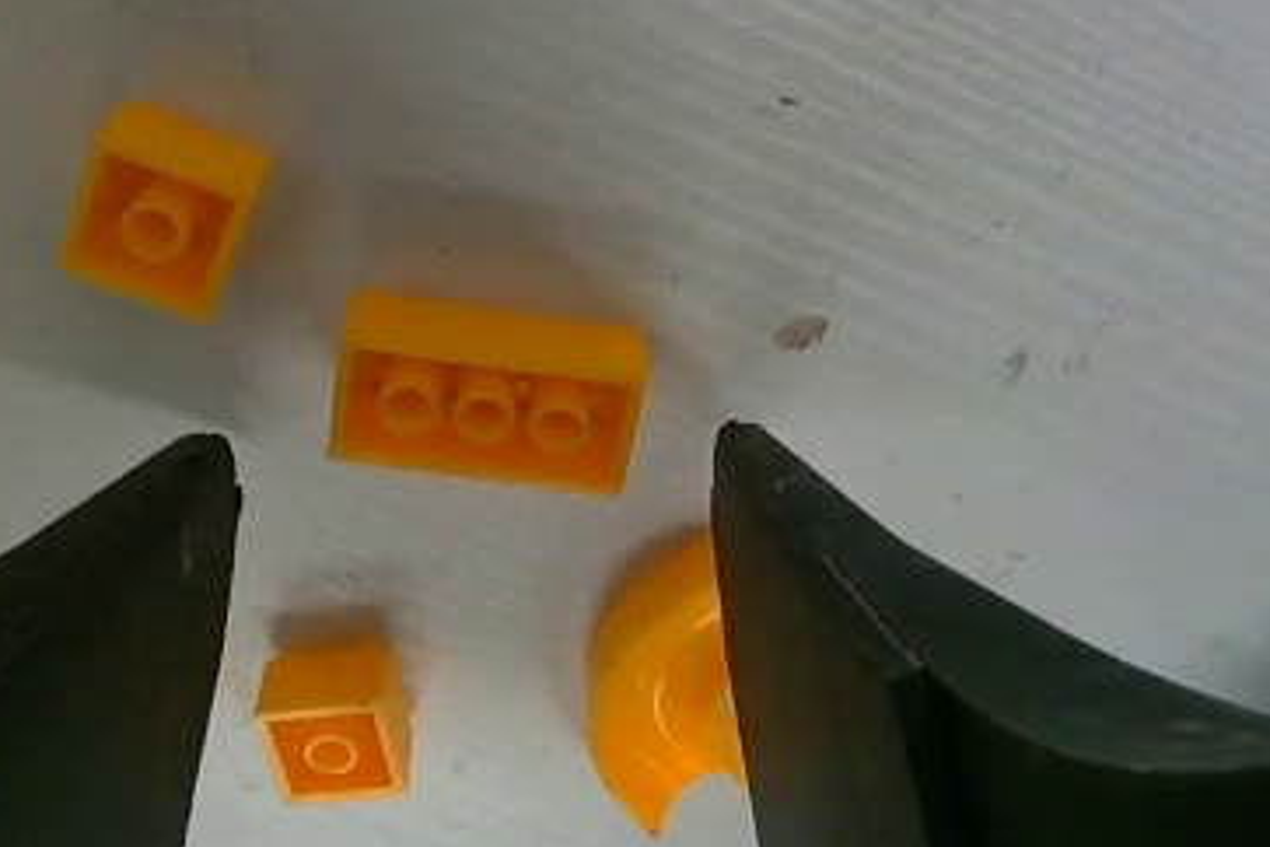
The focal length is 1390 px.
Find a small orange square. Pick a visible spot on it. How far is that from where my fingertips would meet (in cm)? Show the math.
Where the fingertips would meet: at (472, 458), depth ≈ 14.9 cm
Small orange square: at (169, 190), depth ≈ 13.4 cm
Ahead = object depth − fingertip depth = 13.4 − 14.9 = -1.5 cm
Right of the fingertips ≈ -2.9 cm
Down from the fingertips ≈ -2.8 cm
Straight-line distance = √(ahead² + right² + down²) = √((-1.5)² + (-2.9)² + (-2.8)²) = 4.3 cm
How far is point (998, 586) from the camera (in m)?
0.168
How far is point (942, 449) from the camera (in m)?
0.159
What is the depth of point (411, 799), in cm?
18.7
